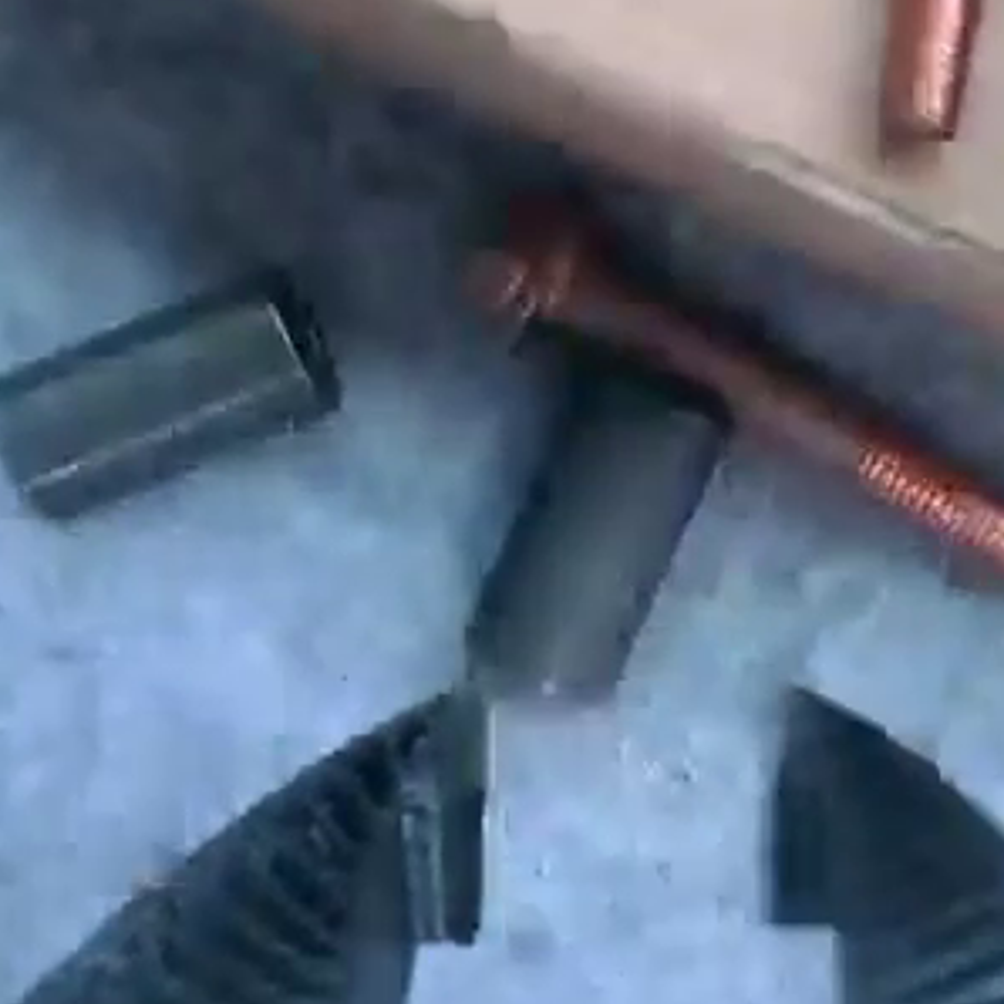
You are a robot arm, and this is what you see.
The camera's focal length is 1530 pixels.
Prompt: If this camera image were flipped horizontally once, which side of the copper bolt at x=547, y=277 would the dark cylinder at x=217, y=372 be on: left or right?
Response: Right

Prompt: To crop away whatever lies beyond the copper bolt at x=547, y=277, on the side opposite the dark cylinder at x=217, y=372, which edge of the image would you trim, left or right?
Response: Right

